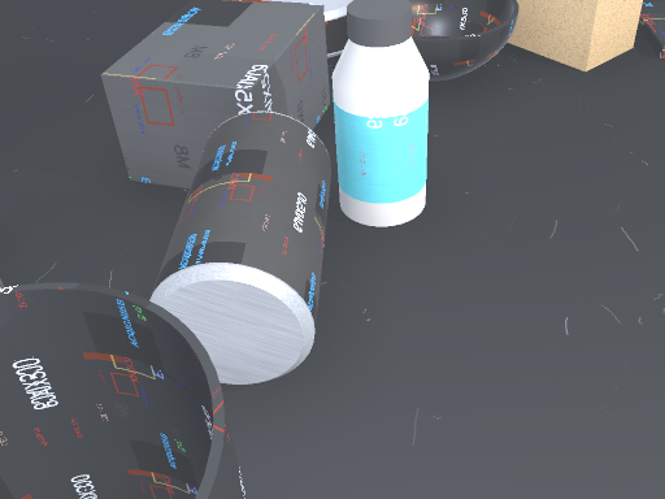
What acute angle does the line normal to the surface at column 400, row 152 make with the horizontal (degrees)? 0°.
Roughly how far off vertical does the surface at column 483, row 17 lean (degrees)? 32°.
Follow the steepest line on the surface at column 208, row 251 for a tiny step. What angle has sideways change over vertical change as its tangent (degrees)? 81°.
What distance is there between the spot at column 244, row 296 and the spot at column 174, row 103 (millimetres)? 159 mm.
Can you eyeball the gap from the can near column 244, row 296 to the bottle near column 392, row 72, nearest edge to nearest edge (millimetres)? 7 mm.
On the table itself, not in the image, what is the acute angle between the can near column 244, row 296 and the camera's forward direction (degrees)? 6°.
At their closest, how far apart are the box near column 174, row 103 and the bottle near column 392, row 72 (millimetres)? 39 mm.
